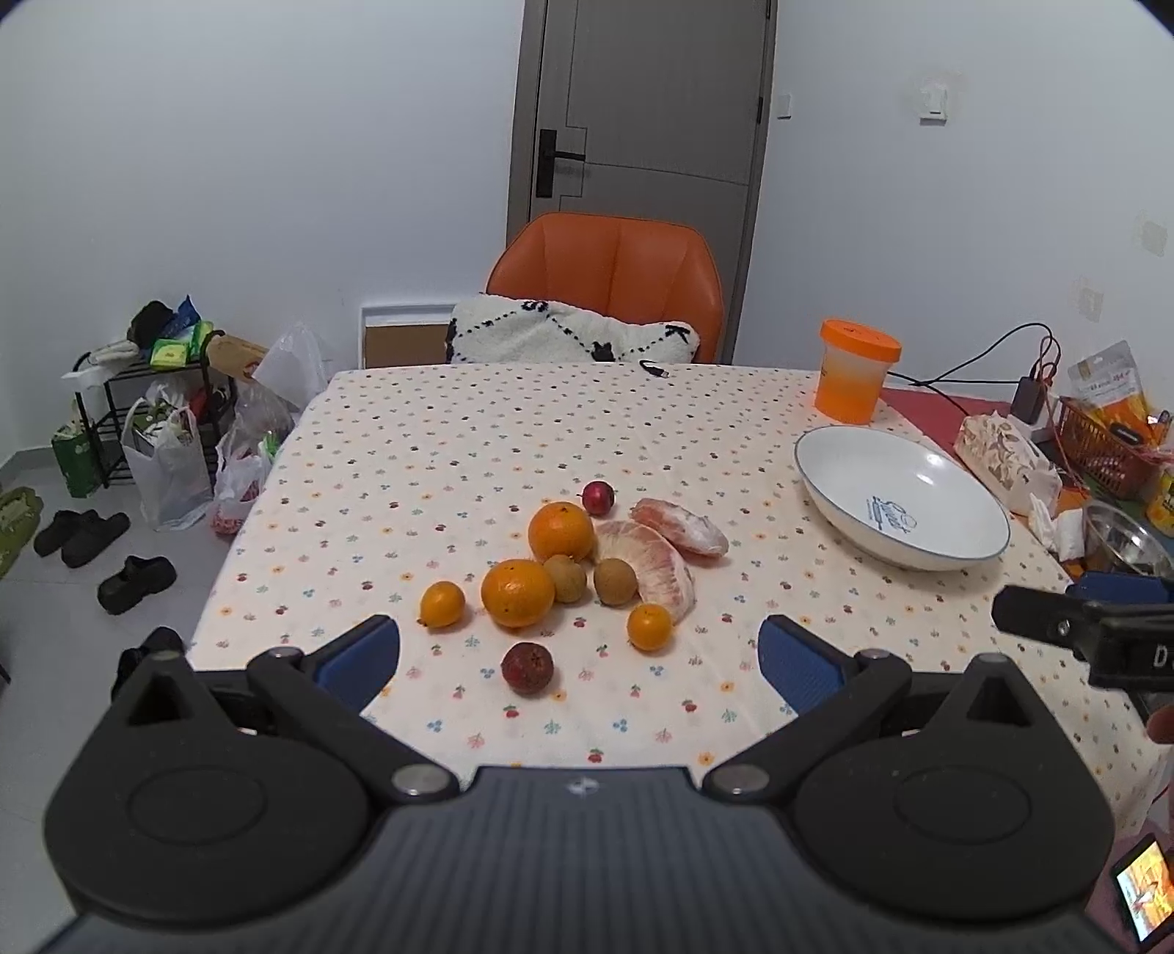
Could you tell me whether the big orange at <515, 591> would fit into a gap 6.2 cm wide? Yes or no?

Yes

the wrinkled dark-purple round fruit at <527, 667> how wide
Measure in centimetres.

2.5

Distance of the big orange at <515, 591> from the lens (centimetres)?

28.0

